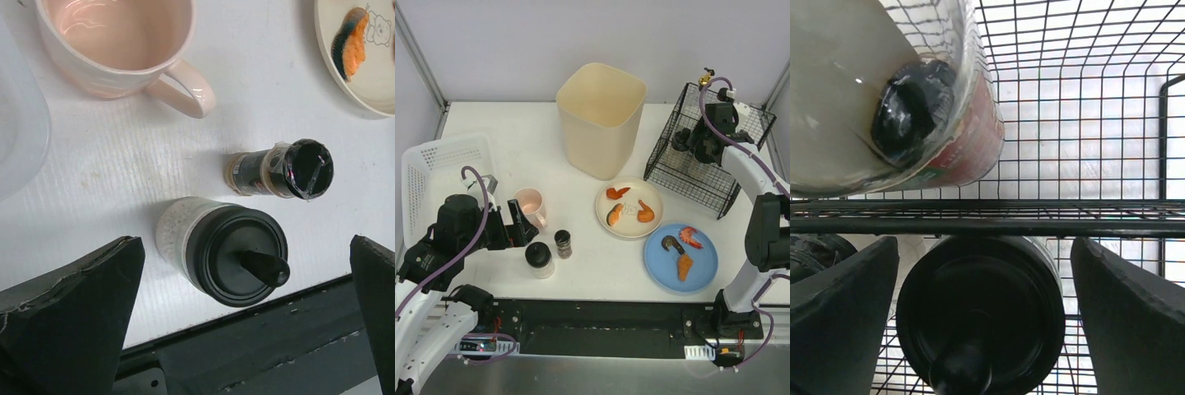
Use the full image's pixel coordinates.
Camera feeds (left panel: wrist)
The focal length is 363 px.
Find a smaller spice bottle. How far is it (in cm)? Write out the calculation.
Location: (280, 171)
Edge pixels: (277, 195), (281, 143)
Span in the image = √((281 − 277)² + (195 − 143)²) = 52 px
True span ≈ 3.7 cm
Depth = focal length × true span ÷ span in the image = 363 × 3.7 ÷ 52 = 25.8 cm
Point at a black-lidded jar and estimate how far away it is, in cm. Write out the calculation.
Location: (224, 251)
Edge pixels: (198, 288), (249, 207)
Span in the image = √((249 − 198)² + (288 − 207)²) = 96 px
True span ≈ 5.7 cm
Depth = focal length × true span ÷ span in the image = 363 × 5.7 ÷ 96 = 21.6 cm
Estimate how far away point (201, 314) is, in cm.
32.7
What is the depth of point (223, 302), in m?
0.22
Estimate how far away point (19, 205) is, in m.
0.26
